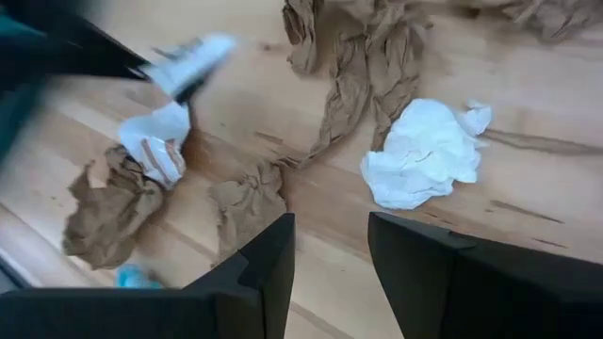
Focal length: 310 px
What's the distance from my viewpoint to the surface at <220, 99>? Answer in a sentence. -> That's 0.262 m.
Is the white paper wad at <424, 150> out past 0.1 m from the camera? -> yep
Looking at this photo, would you say the surface at <262, 245> is nearer to the camera than the slip at <194, 57>? -> yep
How far does the camera sit from the surface at <313, 216>? Tell me briefly. -> 0.220 m, roughly.
In terms of distance to the camera, which is greater: the surface at <80, 38> or the surface at <255, 242>? Answer in a sentence. -> The surface at <80, 38> is the farther one.
Would you say the surface at <285, 57> sits under 0.1 m away from the camera? -> nope
Distance between the white paper wad at <424, 150> and the surface at <80, 38> please
Tell me briefly. -> Just about 0.200 m.
